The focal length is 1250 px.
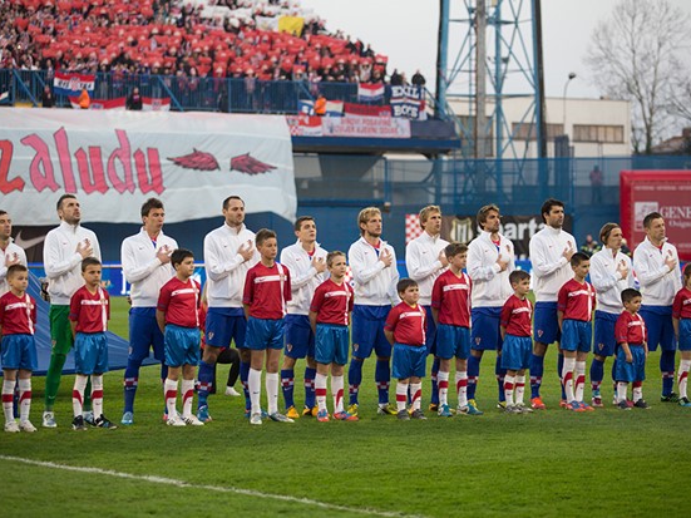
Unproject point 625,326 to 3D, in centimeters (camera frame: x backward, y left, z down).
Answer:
(-1355, -304, 74)

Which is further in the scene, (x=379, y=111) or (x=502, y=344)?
(x=379, y=111)

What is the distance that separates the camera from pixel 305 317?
42.6 ft

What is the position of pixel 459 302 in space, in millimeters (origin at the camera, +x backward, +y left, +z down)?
(-12748, -1165, 448)

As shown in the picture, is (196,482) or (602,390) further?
(602,390)

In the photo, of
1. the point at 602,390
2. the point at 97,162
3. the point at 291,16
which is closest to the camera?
the point at 602,390

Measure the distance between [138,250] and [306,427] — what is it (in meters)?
2.36

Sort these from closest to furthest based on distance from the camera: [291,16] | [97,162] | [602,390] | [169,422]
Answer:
[169,422], [602,390], [97,162], [291,16]

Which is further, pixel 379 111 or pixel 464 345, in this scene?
pixel 379 111

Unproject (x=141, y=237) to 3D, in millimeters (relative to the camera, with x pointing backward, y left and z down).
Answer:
(-12283, 2005, -209)

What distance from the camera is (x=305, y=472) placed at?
944 centimetres

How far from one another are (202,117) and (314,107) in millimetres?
4079

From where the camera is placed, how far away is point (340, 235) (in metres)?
40.0

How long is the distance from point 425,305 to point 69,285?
146 inches

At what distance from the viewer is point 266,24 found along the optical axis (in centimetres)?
4546

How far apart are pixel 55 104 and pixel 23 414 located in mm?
28353

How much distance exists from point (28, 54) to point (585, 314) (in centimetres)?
2936

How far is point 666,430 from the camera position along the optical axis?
38.6ft

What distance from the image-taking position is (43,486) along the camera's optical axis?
8.83 m

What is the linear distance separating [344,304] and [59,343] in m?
2.80

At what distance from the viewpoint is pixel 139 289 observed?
39.8ft

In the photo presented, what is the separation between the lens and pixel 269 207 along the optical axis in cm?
3930

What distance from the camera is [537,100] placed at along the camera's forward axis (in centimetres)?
4697
